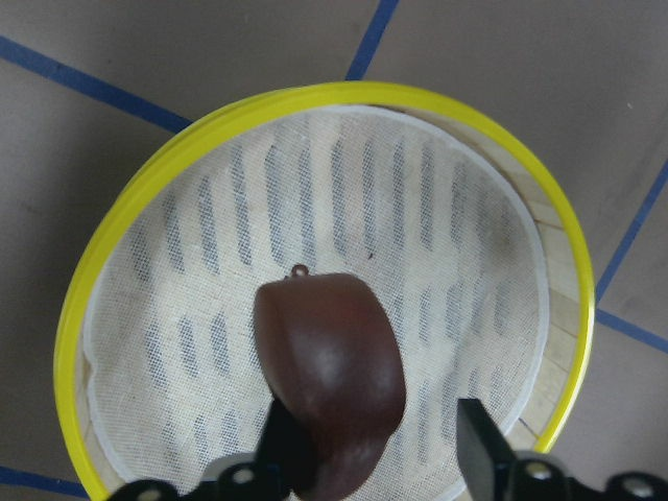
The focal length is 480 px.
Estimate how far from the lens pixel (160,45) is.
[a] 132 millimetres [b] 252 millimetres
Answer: b
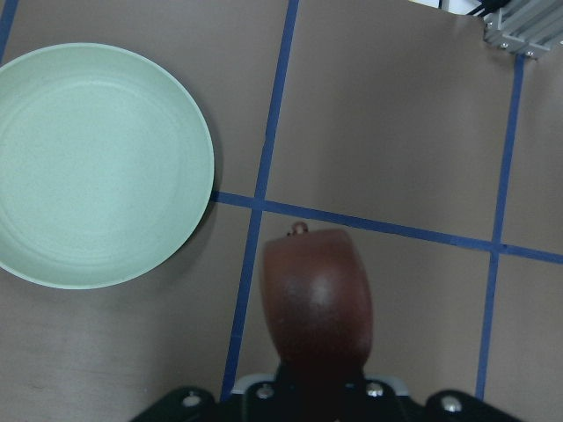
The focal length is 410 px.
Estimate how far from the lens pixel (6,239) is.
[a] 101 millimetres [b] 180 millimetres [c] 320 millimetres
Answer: c
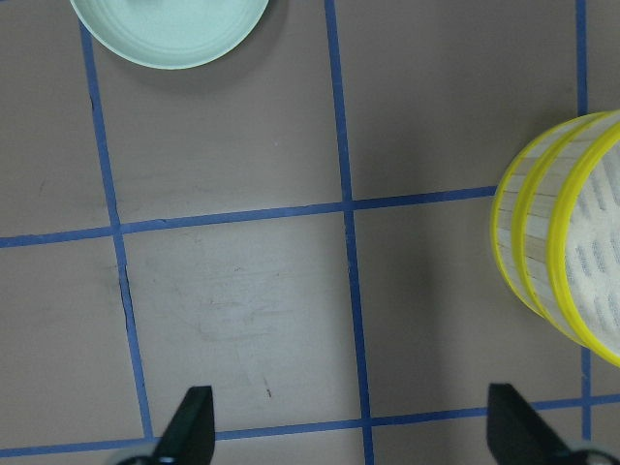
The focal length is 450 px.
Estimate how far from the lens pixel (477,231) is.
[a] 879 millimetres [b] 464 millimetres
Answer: b
